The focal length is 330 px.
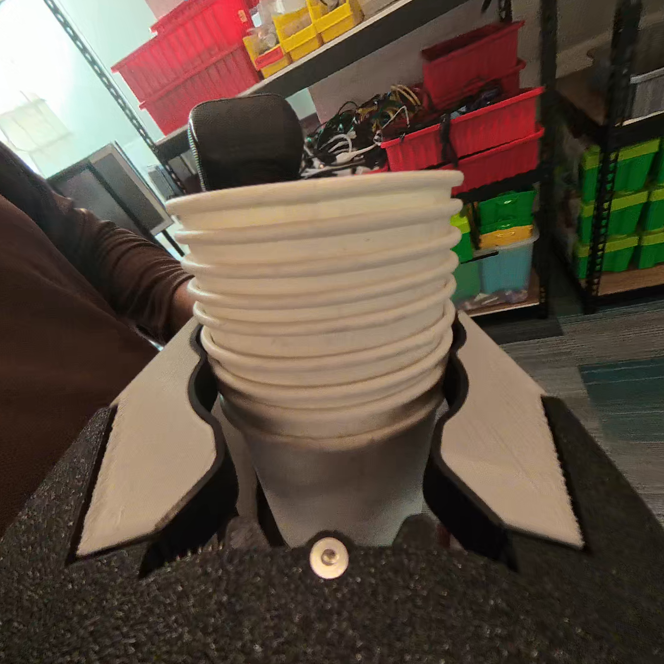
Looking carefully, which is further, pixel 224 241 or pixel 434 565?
pixel 224 241

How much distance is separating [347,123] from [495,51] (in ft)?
1.892

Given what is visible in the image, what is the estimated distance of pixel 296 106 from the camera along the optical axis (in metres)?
1.636

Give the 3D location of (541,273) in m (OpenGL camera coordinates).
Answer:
(0.798, 0.220, -1.275)

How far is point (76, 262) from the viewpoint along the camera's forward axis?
1.035ft

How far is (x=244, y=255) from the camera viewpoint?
0.078m

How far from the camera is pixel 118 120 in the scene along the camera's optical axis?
186.7 cm

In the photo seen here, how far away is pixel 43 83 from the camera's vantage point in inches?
70.66

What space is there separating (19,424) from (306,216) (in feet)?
0.718

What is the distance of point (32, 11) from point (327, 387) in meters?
2.521

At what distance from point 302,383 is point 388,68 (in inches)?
70.26

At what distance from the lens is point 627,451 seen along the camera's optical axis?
38.16 inches

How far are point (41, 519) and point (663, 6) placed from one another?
6.746 feet

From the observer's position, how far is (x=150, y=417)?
0.081 m

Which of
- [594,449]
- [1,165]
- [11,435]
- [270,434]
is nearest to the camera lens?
[594,449]

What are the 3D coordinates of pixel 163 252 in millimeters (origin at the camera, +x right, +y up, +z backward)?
(-174, 82, -348)

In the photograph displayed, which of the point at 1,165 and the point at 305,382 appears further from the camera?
the point at 1,165

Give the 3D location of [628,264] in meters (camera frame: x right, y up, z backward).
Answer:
(1.135, 0.255, -1.283)

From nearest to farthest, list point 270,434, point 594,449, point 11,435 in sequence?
point 594,449, point 270,434, point 11,435

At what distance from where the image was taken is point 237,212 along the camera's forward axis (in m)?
0.075

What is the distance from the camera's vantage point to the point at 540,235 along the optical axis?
1.188 metres

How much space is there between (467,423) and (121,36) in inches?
90.76

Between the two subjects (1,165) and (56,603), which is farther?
(1,165)
